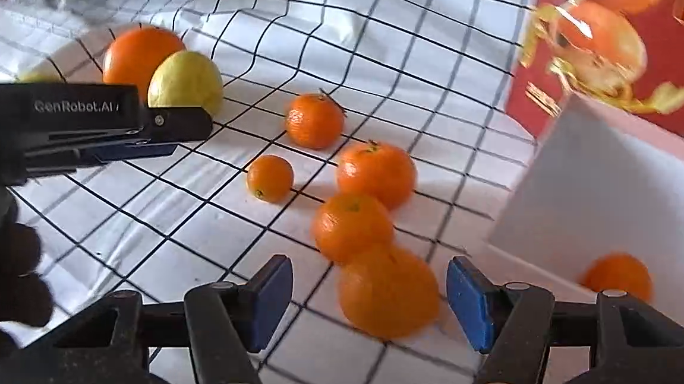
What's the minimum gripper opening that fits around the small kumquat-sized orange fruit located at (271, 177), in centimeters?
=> My estimate is 3.1 cm.
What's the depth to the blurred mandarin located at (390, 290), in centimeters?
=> It's 19.3 cm away.
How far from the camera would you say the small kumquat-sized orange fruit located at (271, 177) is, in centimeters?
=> I'd say 27.5 cm.
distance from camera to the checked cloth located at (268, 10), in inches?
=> Its depth is about 18.2 in.
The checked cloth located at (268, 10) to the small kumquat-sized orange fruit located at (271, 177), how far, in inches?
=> The distance is about 10.2 in.
